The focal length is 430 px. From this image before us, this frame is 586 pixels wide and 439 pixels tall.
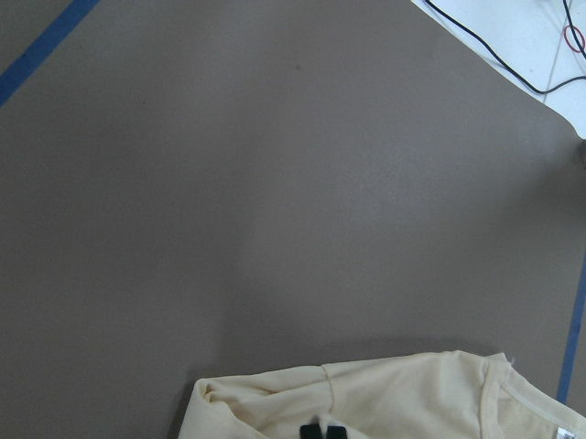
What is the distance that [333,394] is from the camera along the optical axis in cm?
23.6

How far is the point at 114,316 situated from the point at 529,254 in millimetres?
291

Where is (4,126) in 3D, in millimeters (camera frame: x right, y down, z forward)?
(-143, -47, 210)

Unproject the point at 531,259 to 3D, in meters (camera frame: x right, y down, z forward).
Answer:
(0.181, 0.028, 0.323)

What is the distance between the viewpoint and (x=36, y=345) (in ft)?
0.64

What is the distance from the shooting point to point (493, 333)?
0.29 m

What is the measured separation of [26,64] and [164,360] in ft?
0.56

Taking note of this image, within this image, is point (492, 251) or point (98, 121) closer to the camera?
point (98, 121)

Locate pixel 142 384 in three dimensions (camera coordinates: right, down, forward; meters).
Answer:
(-0.073, 0.079, 0.207)

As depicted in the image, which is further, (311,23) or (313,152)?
(311,23)

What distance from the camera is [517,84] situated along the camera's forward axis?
529mm

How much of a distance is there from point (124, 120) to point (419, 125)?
0.661ft

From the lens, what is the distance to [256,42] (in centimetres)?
27.6

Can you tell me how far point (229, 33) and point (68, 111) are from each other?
0.358 feet

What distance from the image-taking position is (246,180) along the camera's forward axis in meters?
0.25

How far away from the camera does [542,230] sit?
1.096ft

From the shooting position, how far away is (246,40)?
27.3 centimetres

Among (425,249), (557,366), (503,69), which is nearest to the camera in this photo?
(425,249)

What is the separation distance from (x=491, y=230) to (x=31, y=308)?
0.29 meters

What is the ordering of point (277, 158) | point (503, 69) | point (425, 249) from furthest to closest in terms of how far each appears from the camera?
1. point (503, 69)
2. point (425, 249)
3. point (277, 158)

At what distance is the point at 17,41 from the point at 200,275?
15.6cm

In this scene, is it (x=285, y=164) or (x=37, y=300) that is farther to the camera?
(x=285, y=164)

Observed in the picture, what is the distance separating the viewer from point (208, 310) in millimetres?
227
